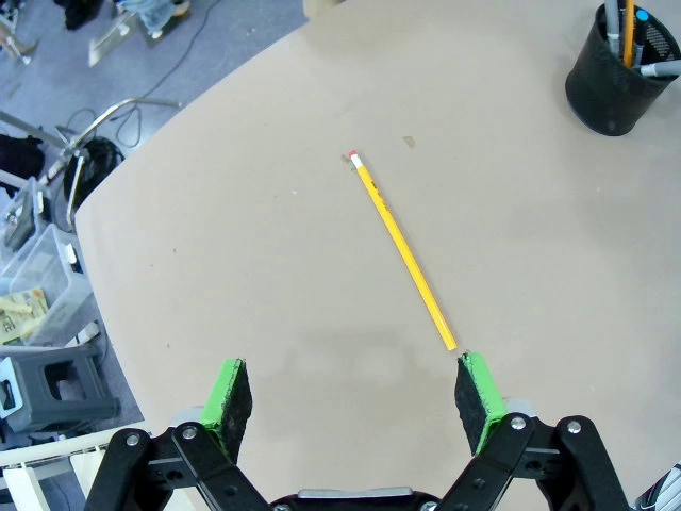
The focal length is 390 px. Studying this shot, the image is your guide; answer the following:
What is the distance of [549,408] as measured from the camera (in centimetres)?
26.6

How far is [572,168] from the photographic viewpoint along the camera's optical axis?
28.6cm

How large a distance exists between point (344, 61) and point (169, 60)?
5.272 ft

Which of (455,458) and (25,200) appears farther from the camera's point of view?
(25,200)

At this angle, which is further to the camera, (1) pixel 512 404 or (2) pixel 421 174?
(2) pixel 421 174

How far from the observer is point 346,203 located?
0.328 meters

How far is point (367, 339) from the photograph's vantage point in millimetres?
308

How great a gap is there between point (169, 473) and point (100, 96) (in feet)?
7.103

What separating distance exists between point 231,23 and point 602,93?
1685 mm

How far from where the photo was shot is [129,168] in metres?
0.395

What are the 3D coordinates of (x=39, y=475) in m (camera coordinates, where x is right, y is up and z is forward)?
(-1.512, -1.082, 1.289)

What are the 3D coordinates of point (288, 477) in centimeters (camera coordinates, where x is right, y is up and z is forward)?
(-4.5, -19.4, 30.6)

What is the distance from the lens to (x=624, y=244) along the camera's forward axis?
267 millimetres

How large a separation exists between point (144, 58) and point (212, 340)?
1860mm

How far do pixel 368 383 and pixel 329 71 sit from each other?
0.292 m

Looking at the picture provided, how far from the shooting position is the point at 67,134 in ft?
5.487

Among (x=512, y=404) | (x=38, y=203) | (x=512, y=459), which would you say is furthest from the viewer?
(x=38, y=203)

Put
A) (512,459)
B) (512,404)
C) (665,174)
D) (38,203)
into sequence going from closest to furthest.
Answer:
1. (512,459)
2. (512,404)
3. (665,174)
4. (38,203)

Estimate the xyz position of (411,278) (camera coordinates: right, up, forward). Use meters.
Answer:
(0.057, -0.014, 0.307)

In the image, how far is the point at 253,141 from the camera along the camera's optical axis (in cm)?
35.9

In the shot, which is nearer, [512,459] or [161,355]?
[512,459]

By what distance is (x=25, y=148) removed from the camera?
1609 mm

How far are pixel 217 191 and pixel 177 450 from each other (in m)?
0.300
